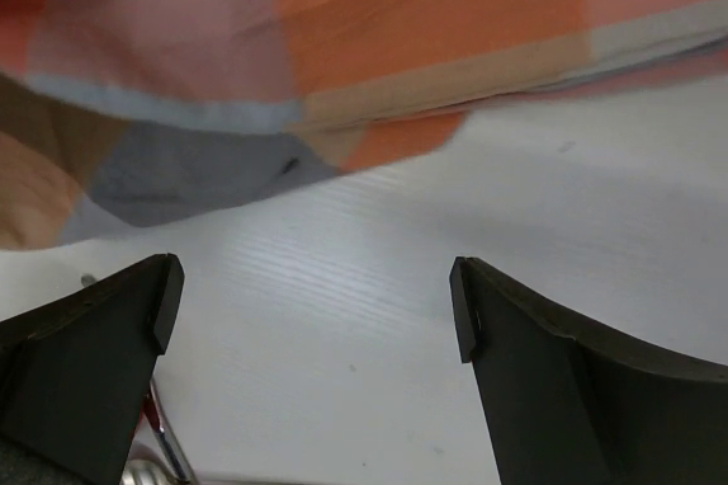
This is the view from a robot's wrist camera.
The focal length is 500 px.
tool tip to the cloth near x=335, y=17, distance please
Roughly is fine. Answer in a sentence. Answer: From the fingertips, the distance to the cloth near x=335, y=17 comes to 9 centimetres.
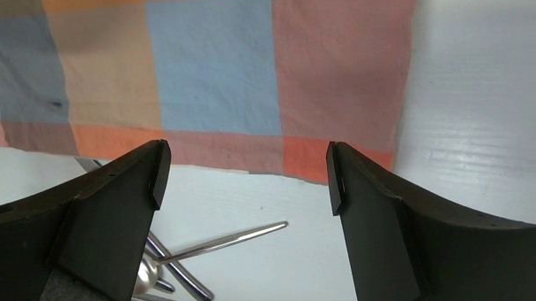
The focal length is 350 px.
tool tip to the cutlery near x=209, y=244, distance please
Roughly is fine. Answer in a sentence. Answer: From the fingertips, the distance to the cutlery near x=209, y=244 comes to 22 centimetres.
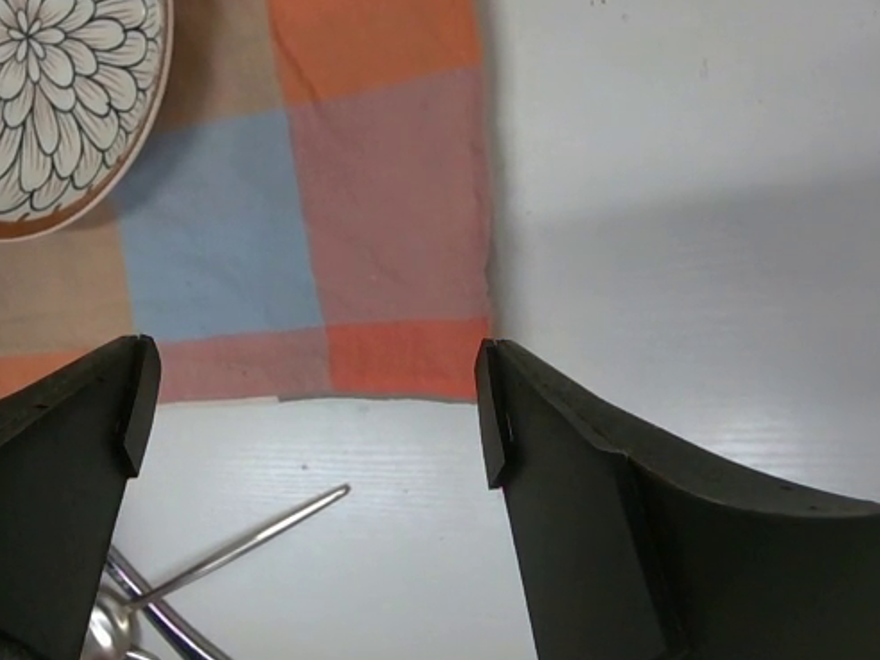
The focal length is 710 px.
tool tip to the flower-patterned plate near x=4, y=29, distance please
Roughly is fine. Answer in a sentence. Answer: From the fingertips, the distance to the flower-patterned plate near x=4, y=29 comes to 31 centimetres.
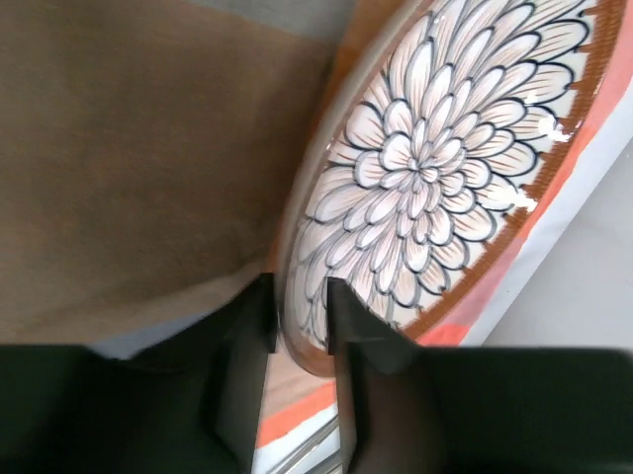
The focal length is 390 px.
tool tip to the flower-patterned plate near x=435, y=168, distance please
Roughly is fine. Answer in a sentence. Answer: From the fingertips, the distance to the flower-patterned plate near x=435, y=168 comes to 10 centimetres.
